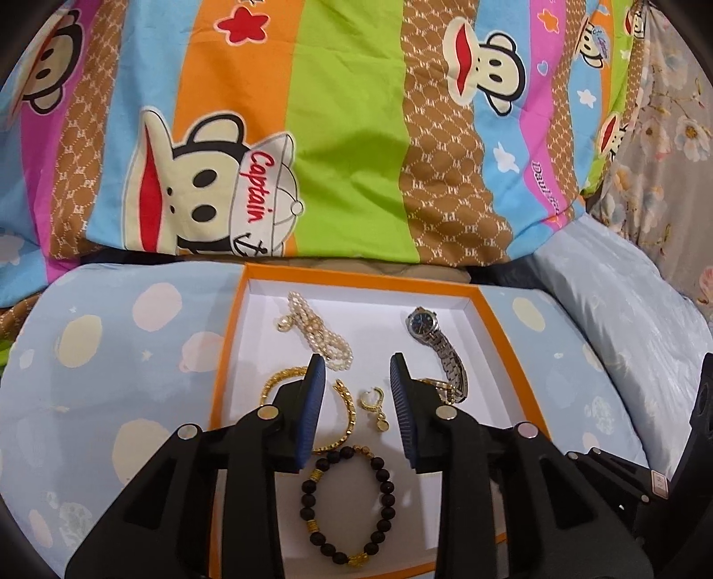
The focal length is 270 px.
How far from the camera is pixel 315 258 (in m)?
0.300

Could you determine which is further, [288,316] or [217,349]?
[288,316]

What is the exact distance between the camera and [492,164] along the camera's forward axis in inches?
14.30

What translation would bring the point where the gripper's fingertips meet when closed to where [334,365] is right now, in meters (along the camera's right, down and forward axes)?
(-0.014, 0.016, 0.050)

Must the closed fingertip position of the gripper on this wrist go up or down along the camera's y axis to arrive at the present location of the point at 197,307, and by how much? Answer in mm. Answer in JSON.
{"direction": "up", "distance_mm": 21}

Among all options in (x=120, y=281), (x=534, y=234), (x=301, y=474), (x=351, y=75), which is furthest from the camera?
(x=534, y=234)

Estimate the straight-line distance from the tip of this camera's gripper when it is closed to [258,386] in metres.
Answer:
0.071

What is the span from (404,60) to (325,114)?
0.152 m

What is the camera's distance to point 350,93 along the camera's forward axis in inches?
10.47

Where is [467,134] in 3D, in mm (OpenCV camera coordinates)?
(163, -228, 334)

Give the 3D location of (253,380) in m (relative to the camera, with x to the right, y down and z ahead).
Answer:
(-0.065, 0.058, 0.159)

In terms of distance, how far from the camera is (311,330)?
0.187 metres

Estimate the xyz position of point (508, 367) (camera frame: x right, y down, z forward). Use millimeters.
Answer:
(121, 62, 189)

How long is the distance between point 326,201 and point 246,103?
15.3 centimetres

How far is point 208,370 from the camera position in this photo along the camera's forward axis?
0.155m

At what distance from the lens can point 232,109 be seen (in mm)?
228

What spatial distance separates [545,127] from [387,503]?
0.679 m

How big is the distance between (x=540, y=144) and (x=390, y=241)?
43.0 cm

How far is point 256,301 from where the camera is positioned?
0.204 m

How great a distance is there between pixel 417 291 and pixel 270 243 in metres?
0.155

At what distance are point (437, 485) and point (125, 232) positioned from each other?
368 mm

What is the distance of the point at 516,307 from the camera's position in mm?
281

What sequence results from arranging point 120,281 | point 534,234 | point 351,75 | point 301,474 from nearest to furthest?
point 301,474
point 120,281
point 351,75
point 534,234

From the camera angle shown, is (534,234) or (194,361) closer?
(194,361)

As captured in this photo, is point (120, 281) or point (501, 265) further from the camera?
point (501, 265)

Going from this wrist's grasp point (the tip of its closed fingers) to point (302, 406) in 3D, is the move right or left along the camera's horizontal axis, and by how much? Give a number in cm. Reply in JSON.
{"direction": "left", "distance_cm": 1.8}

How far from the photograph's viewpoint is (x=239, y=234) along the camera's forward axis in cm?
26.0
